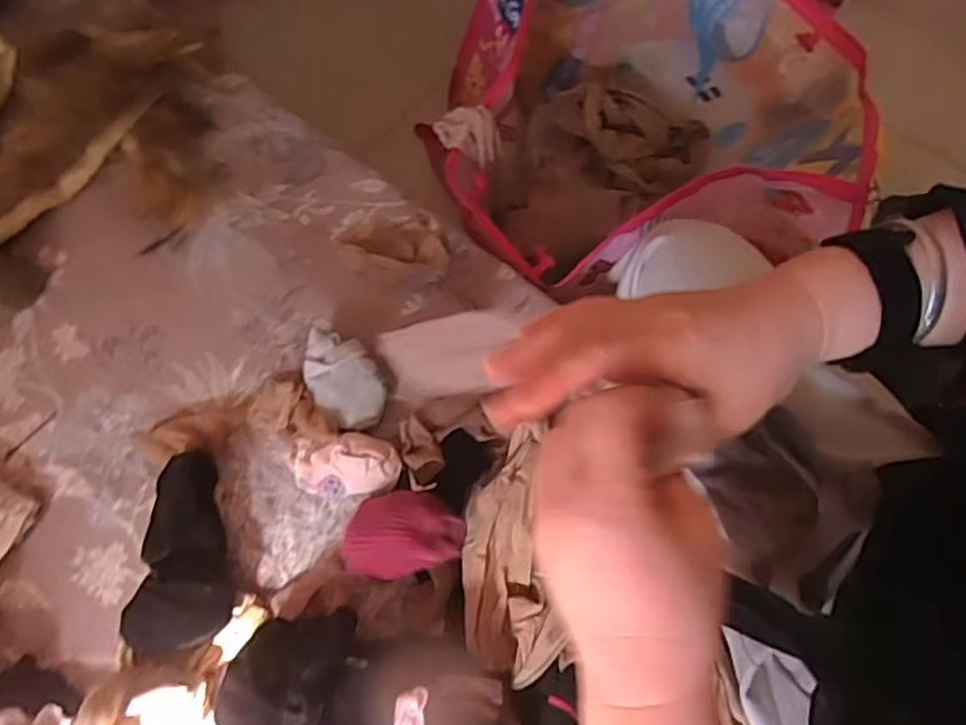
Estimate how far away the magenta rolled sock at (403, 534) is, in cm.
48.3
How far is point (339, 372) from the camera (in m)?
0.534
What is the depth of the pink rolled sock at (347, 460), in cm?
53.2
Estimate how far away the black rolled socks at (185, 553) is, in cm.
50.8
